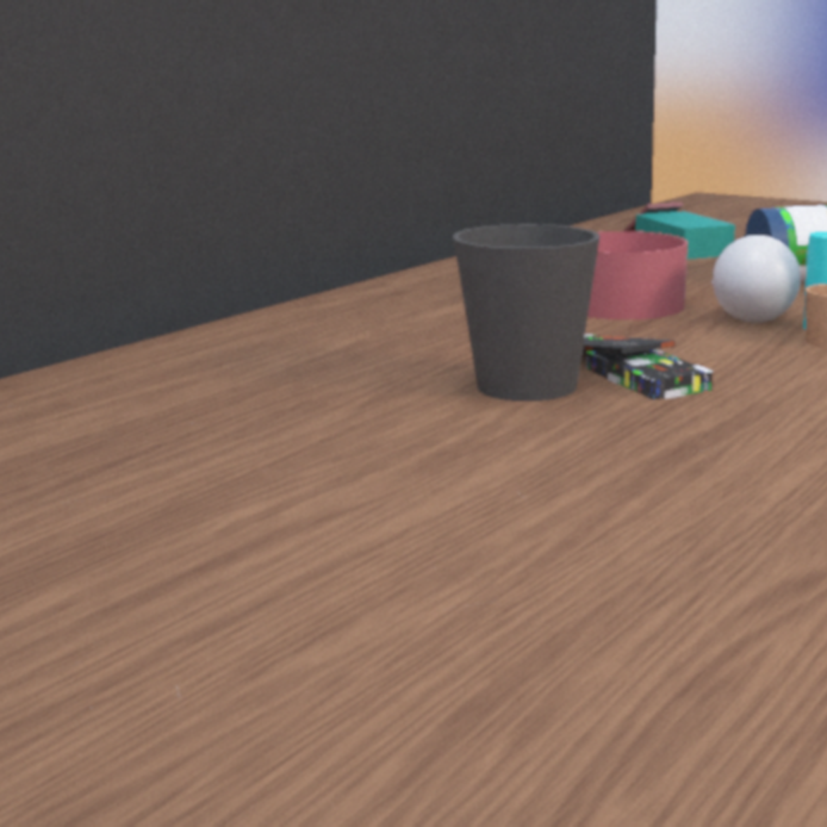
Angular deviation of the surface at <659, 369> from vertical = 90 degrees
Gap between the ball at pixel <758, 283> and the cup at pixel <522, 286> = 7.2 in
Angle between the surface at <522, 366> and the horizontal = 82 degrees
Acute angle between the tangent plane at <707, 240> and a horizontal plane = 90 degrees
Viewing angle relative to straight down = 73 degrees
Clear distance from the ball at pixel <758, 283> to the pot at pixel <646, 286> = 1.2 in
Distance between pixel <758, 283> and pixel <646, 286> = 3.6 in
